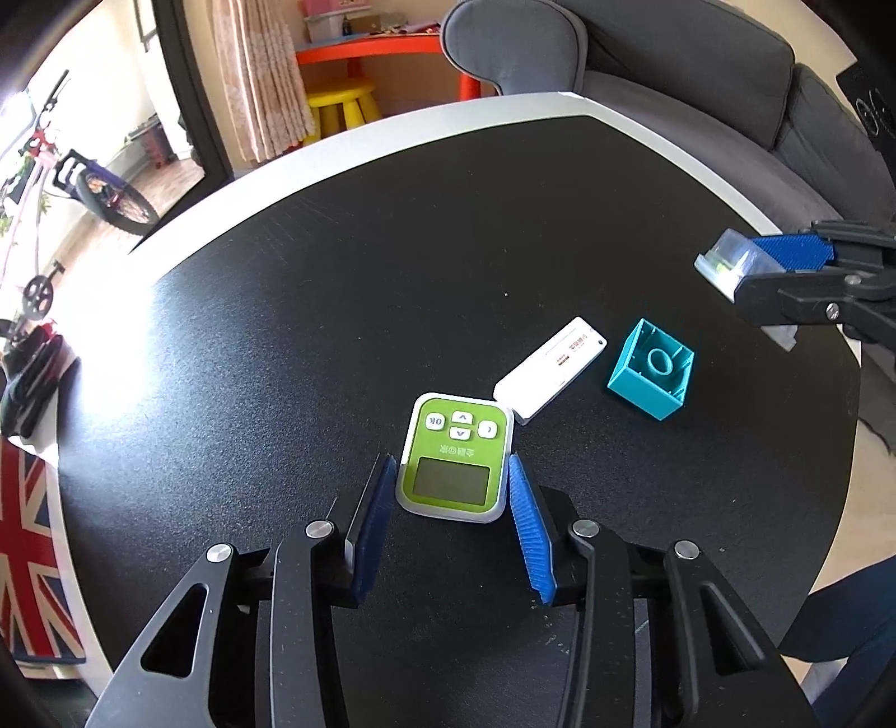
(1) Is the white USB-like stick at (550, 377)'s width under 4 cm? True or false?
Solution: true
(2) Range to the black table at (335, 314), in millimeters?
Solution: 165 mm
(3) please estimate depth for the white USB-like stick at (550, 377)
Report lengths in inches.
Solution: 5.4 in
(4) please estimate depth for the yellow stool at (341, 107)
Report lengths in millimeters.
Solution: 884 mm
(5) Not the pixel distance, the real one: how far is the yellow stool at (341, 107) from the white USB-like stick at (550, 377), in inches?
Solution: 50.8 in
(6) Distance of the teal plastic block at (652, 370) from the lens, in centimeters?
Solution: 12.7 cm
